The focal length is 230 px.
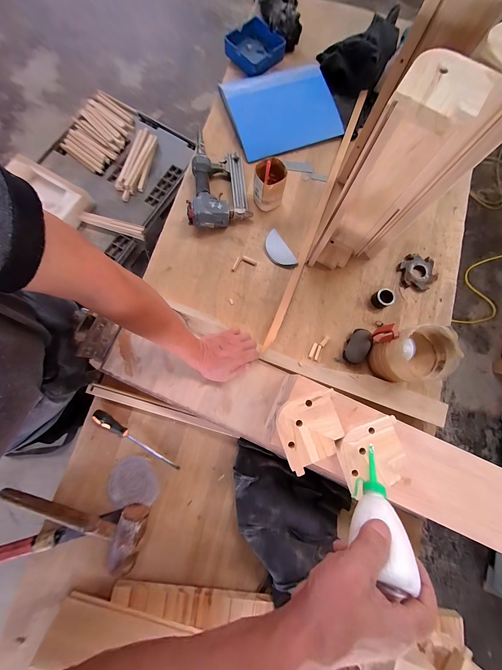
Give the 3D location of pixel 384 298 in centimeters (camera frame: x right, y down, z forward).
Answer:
(34.4, -9.4, 59.0)

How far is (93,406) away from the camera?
1.777 feet

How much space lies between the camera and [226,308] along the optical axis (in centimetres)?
59.9

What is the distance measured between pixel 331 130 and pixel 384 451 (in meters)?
0.879

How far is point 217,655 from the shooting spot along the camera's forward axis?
0.201 metres

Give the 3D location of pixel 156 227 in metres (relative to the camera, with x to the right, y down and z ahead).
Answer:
(-0.532, -0.608, 1.291)

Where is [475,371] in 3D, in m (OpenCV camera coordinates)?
(1.317, 0.214, 1.342)

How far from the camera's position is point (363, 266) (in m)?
0.626

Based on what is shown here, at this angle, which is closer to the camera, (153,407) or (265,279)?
(153,407)

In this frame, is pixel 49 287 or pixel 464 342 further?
pixel 464 342

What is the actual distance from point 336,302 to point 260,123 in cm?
67.6

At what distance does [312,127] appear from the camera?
71.7 cm

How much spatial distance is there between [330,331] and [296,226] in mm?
306

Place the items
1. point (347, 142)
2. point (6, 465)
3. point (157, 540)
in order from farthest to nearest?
point (6, 465)
point (347, 142)
point (157, 540)

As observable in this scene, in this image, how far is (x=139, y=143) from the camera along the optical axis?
4.247ft

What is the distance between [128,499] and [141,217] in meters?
1.336

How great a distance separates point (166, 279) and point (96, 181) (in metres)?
1.199

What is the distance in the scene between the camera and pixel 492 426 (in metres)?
1.300

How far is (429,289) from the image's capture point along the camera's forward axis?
24.44 inches

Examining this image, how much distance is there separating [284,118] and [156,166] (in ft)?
2.975

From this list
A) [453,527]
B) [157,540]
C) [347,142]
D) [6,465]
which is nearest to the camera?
[453,527]

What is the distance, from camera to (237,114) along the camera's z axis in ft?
2.524

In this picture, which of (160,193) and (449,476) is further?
(160,193)
